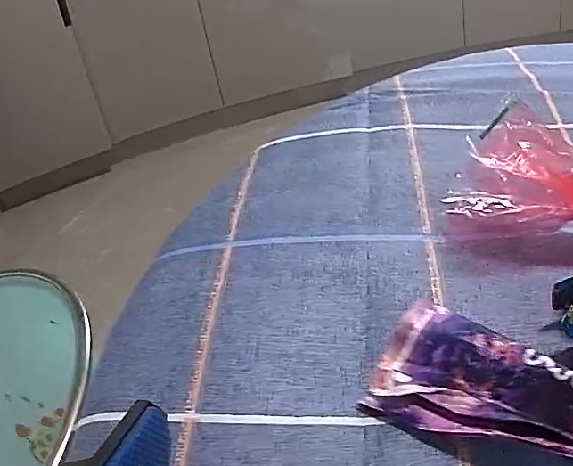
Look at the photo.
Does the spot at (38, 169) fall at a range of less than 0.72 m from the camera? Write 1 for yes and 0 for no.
0
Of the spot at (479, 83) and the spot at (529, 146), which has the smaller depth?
spot at (529, 146)
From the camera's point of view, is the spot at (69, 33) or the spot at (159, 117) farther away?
spot at (159, 117)
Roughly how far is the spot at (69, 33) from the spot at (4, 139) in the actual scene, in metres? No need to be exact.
0.4
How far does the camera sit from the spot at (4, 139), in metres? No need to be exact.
1.6
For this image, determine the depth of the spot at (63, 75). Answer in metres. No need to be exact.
1.5
